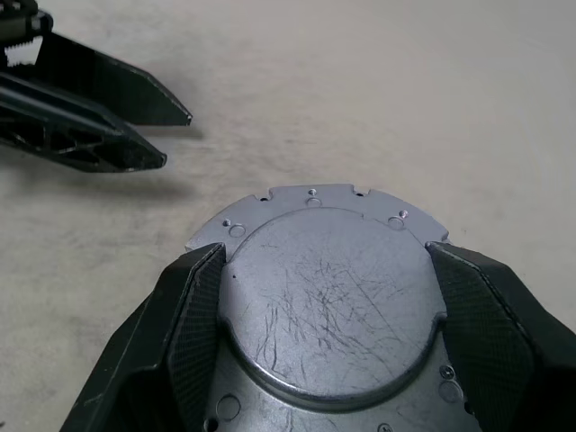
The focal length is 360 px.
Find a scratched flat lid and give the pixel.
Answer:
(342, 297)

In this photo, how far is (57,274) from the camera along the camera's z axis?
11.7 cm

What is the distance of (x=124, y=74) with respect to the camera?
0.15 metres

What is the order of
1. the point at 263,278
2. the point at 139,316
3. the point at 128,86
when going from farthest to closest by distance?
the point at 128,86
the point at 263,278
the point at 139,316

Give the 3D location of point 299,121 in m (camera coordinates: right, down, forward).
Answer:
(0.008, -0.050, 0.185)

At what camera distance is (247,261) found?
0.10 metres

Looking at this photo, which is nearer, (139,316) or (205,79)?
(139,316)

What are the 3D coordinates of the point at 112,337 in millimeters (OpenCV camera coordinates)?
(-31, 22, 65)

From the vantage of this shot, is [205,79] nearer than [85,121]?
No

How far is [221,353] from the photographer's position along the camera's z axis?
0.286 feet

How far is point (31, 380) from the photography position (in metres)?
0.09

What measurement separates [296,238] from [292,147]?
0.253 feet

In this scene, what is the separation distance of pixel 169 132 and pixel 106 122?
5.3 cm

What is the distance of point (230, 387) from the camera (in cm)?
8.1

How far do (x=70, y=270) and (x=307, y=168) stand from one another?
102mm

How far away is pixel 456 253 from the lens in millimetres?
90

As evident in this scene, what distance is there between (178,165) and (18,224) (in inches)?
2.50

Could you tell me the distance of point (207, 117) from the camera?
0.18 m
